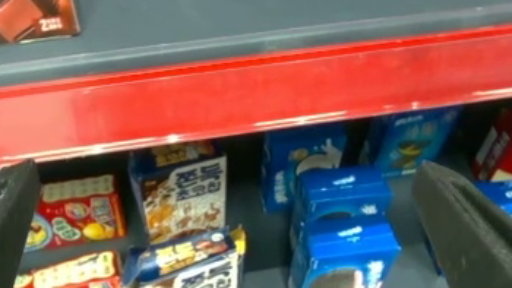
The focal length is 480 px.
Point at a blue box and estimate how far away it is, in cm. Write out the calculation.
Position in the image: (300, 148)
Opposite edges: (261, 173), (340, 162)
Size in the image = sqrt((340 - 261)^2 + (173 - 162)^2) = 80 px
True size ≈ 9.8 cm
Depth = focal length * true size / size in the image = 480 * 9.8 / 80 = 58.8 cm
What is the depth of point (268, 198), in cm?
62.9
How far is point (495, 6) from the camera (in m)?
0.256
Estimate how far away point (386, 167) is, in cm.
65.7
